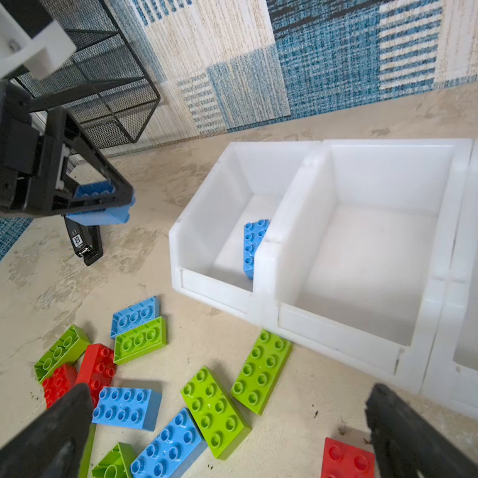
Would choosing the green lego at column 219, row 420 be an error if the request was for whichever of the green lego at column 219, row 420 and the red lego at column 349, row 464 is further right in the image? Format: JSON
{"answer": "yes"}
If something were placed exactly halfway between the green lego at column 219, row 420 and the red lego at column 349, row 464, would it appear to the left of the green lego at column 219, row 420? Format: JSON
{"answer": "no"}
Suppose the blue studded plastic brick at column 158, row 467 gets bumped leftward in the photo. Does that move it toward the centre? Format: JSON
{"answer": "no"}
Holding the gripper still, which way must the blue studded plastic brick at column 158, row 467 be shifted, right or left as the camera sees it, to end up at the gripper? Format: JSON
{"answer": "right"}
